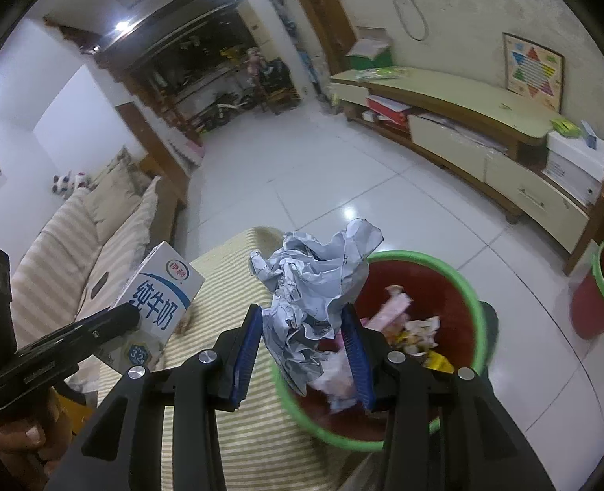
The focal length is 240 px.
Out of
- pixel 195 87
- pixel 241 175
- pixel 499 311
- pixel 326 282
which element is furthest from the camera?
pixel 195 87

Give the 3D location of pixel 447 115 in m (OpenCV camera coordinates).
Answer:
(0.602, -0.541, 0.760)

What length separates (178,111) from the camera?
2.87 metres

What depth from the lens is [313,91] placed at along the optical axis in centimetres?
262.4

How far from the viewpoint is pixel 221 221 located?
1.50m

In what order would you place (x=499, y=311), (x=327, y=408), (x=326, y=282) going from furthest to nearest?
1. (x=499, y=311)
2. (x=327, y=408)
3. (x=326, y=282)

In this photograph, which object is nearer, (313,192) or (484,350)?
(484,350)

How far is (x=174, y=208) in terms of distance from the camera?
166.0 centimetres

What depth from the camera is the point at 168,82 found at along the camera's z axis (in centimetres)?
297.2

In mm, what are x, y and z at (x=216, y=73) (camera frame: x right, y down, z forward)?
(-1541, -3135, 3361)

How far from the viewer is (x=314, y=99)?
258.9cm

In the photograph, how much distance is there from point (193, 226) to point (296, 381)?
1716 mm

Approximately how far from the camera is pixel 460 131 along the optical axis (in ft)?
2.48

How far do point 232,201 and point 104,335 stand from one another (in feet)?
5.20

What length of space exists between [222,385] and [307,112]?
271.1cm

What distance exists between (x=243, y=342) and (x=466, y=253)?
2.904 ft

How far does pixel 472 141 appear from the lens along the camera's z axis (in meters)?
0.70

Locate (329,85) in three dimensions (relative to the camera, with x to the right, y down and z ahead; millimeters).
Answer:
(312, -1813, 2291)

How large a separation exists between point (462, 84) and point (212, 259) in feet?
4.17

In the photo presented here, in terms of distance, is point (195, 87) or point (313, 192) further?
point (195, 87)

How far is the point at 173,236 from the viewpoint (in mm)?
1591

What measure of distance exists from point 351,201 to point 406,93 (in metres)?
0.61

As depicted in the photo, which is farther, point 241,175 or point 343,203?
point 241,175
